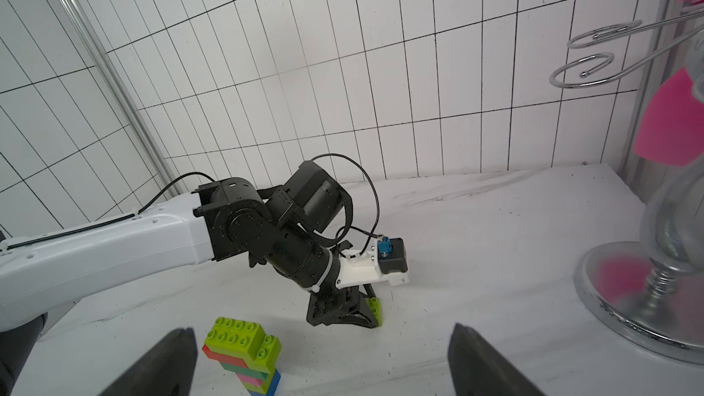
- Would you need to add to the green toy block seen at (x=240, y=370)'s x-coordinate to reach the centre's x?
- Yes
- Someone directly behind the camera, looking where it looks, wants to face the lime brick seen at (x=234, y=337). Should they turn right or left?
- Left
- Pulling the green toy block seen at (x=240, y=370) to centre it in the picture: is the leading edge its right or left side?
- Right
